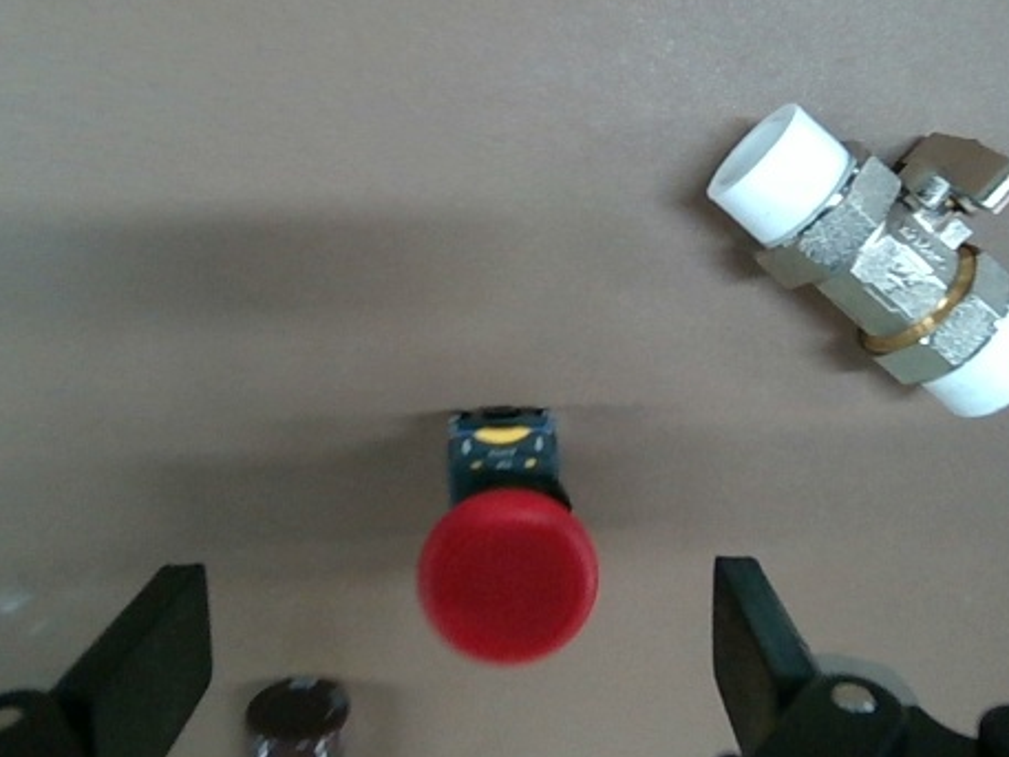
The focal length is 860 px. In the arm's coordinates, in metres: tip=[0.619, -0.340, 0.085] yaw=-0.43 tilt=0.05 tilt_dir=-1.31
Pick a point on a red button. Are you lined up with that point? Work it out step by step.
Red button: at (506, 574)
Spot straight below the gripper: (467, 544)
Offset right in the picture ≈ 0.009 m
Offset up in the picture ≈ -0.007 m
Picture right, in the arm's axes = (cos(yaw), sin(yaw)) = (cos(-0.43), sin(-0.43)) = (0.909, -0.417)
Picture up, in the arm's axes = (-sin(yaw), cos(yaw)) = (0.417, 0.909)
Move = offset right × picture right + offset up × picture up = 0.009 × (0.909, -0.417) + (-0.007) × (0.417, 0.909) = (0.005, -0.010) m
Goal = tip + move = (0.619, -0.340) + (0.005, -0.010) = (0.624, -0.350) m
Distance to move = √(0.005² + (-0.010)²) = 0.011 m
Lined up (within 0.02 m)? 0.011 < 0.02, so yes
